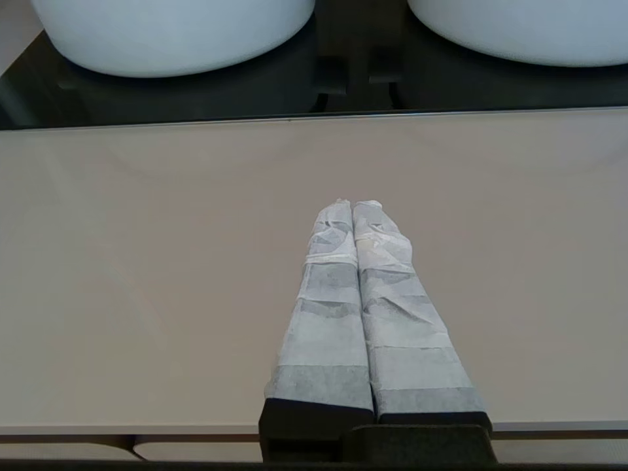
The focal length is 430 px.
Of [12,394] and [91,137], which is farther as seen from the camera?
[91,137]

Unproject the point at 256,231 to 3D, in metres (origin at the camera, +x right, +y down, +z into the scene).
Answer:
(-0.039, -0.003, 0.291)

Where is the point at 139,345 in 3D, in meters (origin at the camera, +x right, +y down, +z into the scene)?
(-0.099, 0.062, 0.240)

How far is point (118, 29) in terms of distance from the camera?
391 mm

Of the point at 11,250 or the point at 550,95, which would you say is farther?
the point at 550,95

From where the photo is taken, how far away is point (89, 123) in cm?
38.9

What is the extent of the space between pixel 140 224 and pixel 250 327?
0.122m

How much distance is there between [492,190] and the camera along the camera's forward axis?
304mm

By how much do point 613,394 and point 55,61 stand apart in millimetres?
571

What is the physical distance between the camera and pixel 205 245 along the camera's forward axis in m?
0.285

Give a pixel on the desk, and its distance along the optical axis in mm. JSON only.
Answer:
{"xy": [93, 275], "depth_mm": 276}

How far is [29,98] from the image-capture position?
1.389ft

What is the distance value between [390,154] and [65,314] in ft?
0.827

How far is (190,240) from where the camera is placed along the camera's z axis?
290 millimetres

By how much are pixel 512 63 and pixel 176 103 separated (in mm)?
328

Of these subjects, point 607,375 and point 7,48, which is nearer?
point 607,375

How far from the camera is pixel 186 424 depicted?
0.209m

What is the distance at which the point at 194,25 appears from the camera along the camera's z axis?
0.395 m
